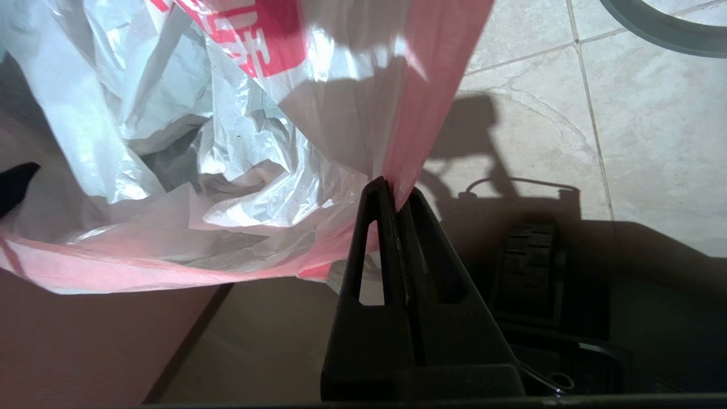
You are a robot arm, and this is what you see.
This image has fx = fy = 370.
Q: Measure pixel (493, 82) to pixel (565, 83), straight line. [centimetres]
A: 6.7 cm
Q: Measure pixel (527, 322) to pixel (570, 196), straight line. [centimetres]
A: 16.7 cm
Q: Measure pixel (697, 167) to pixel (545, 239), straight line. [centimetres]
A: 16.2 cm
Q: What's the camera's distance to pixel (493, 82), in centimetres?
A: 38.1 cm
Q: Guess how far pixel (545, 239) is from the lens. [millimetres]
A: 454 mm
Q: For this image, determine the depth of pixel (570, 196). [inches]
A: 18.0 in
